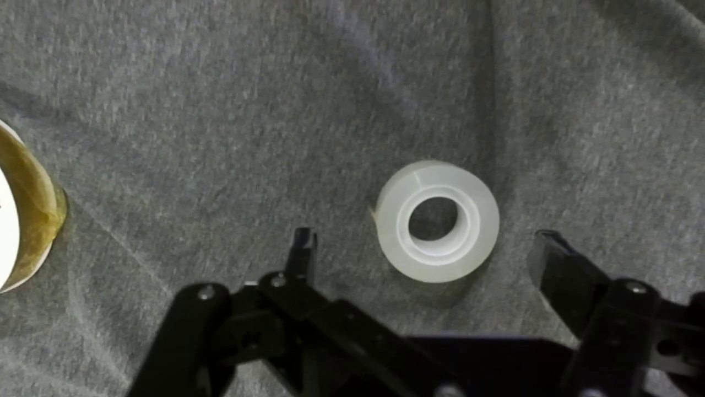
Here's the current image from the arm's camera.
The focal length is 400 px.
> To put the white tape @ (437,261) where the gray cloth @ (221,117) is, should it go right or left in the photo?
left
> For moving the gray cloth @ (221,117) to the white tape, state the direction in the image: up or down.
down
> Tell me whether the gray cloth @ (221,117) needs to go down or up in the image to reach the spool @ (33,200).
down
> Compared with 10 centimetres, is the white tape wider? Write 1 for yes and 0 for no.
0
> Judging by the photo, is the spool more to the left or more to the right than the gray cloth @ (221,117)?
left
